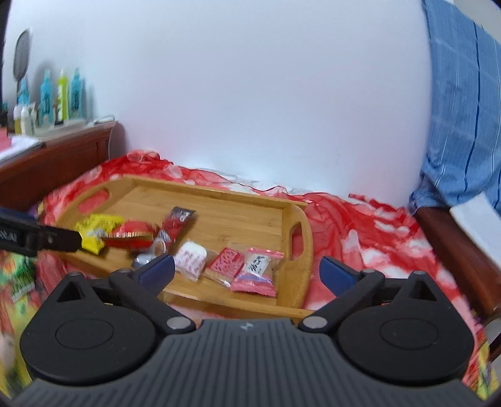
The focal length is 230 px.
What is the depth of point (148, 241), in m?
0.239
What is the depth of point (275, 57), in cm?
53.3
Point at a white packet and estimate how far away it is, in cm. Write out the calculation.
Position in the image: (191, 258)
Endpoints: (176, 252), (204, 266)
Apparent size = sqrt((204 - 176)^2 + (266 - 252)^2) = 31 px
Real size ≈ 3.6 cm
Depth = focal length * real size / apparent size = 230 * 3.6 / 31 = 26.7 cm
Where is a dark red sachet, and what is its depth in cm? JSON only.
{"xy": [175, 222], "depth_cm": 31.8}
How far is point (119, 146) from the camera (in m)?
0.729
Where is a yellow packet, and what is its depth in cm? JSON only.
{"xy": [94, 232], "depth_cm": 26.9}
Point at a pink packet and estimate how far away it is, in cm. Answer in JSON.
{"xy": [255, 275], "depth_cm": 23.8}
